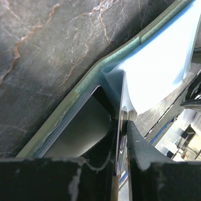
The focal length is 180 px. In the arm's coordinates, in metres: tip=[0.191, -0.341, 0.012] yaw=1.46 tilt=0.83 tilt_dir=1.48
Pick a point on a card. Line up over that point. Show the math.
Card: pixel (123, 101)
Going straight down, the gripper lands at: (116, 118)
Offset right in the picture ~ -0.002 m
Offset up in the picture ~ 0.032 m
Picture right, in the arm's axes = (cos(yaw), sin(yaw)) = (cos(1.46), sin(1.46)) = (0.111, 0.994)
Picture up, in the arm's axes = (-sin(yaw), cos(yaw)) = (-0.994, 0.111)
Move = offset right * picture right + offset up * picture up = -0.002 * (0.111, 0.994) + 0.032 * (-0.994, 0.111) = (-0.032, 0.002) m
New position = tip + move = (0.191, -0.341) + (-0.032, 0.002) = (0.159, -0.339) m
Distance to move = sqrt((-0.032)**2 + 0.002**2) = 0.032 m
Lined up before moving (within 0.02 m)? 0.032 >= 0.02, so no
